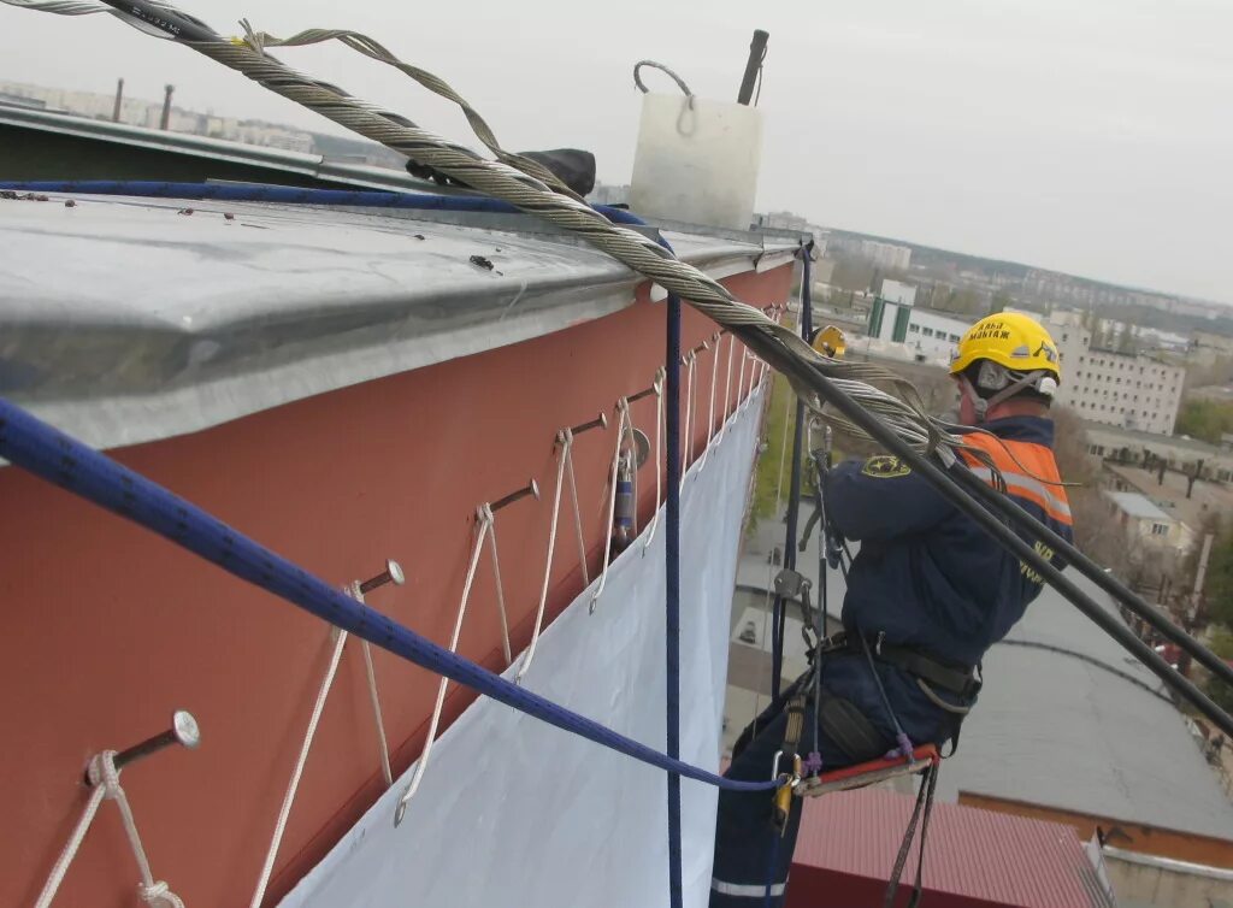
### Tell me how wide the dark blue jacket at (942, 546) is.
1.8 ft

### How long is the yellow helmet at (1009, 346), as best you can tell?
0.8 ft

### Calculate the distance from the dark blue jacket at (942, 546) to the yellow helmet at (1009, 346).
1.8 ft

